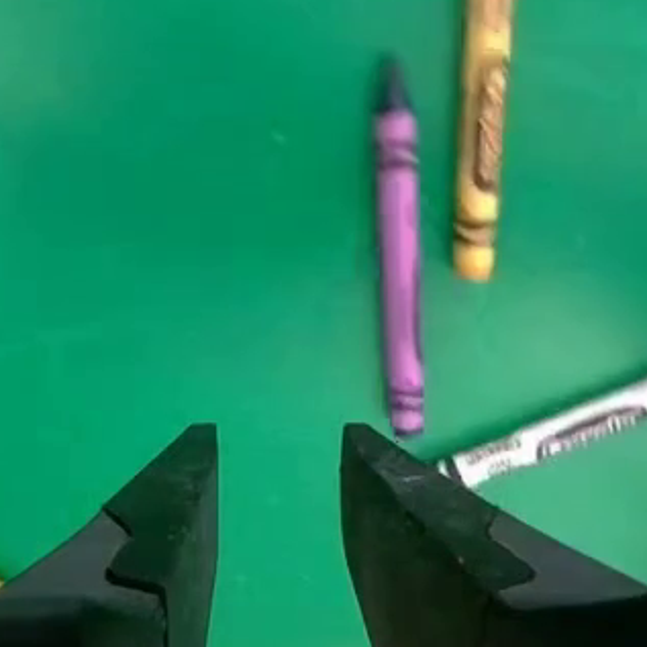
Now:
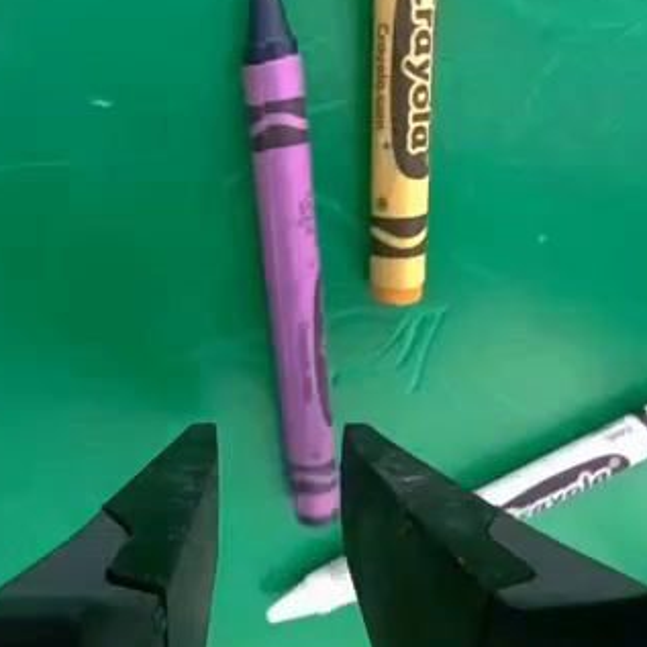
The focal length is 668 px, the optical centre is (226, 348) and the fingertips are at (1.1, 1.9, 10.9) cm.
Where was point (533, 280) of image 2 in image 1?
[576, 269]
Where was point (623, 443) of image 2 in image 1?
[645, 397]
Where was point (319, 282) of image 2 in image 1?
[417, 266]
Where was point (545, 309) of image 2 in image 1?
[586, 290]
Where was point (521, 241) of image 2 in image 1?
[568, 239]
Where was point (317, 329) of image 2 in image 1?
[413, 295]
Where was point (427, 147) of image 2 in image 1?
[495, 172]
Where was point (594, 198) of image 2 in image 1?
[625, 209]
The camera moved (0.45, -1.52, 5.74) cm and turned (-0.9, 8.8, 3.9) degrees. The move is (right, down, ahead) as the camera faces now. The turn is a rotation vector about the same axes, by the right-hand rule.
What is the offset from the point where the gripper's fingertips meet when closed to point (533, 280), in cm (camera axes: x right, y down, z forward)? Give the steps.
Same point in image 1: (576, 269)
Lens distortion: small
With the camera's turn undone = (576, 269) rotated by (0.9, -8.8, -3.9) degrees = (449, 245)
Parallax in x = 449 - 533 = -84 px
Pixels from centre = 449 - 226 = 223 px
Depth = (focal length * move right - pixels from centre * move ahead) / parallax = (668 * 0.45 - 223 * 5.74) / (-84) = (300.6 - 1280.02) / (-84) = -979.42 / (-84) = 11.7 cm
Right of the camera = (x - centre x) * depth / focal length = (533 - 226) * 11.7 / 668 = 5.4 cm
Down from the camera = (y - centre y) * depth / focal length = (280 - 348) * 11.7 / 668 = -1.2 cm
Offset = (right, down, depth) - fingertips = (5.4, -1.2, 11.7) - (1.1, 1.9, 10.9) = (4.3, -3.1, 0.8) cm
Would the fingertips close on that exact spot? no
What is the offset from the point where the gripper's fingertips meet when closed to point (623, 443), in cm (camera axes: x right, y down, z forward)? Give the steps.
Same point in image 1: (645, 397)
Lens distortion: small
With the camera's turn undone = (645, 397) rotated by (0.9, -8.8, -3.9) degrees = (515, 360)
Parallax in x = 515 - 623 = -108 px
Pixels from centre = 515 - 226 = 289 px
Depth = (focal length * move right - pixels from centre * move ahead) / parallax = (668 * 0.45 - 289 * 5.74) / (-108) = (300.6 - 1658.86) / (-108) = -1358.26 / (-108) = 12.6 cm
Right of the camera = (x - centre x) * depth / focal length = (623 - 226) * 12.6 / 668 = 7.5 cm
Down from the camera = (y - centre y) * depth / focal length = (443 - 348) * 12.6 / 668 = 1.8 cm
Offset = (right, down, depth) - fingertips = (7.5, 1.8, 12.6) - (1.1, 1.9, 10.9) = (6.4, -0.1, 1.7) cm
Would the fingertips close on that exact spot? no
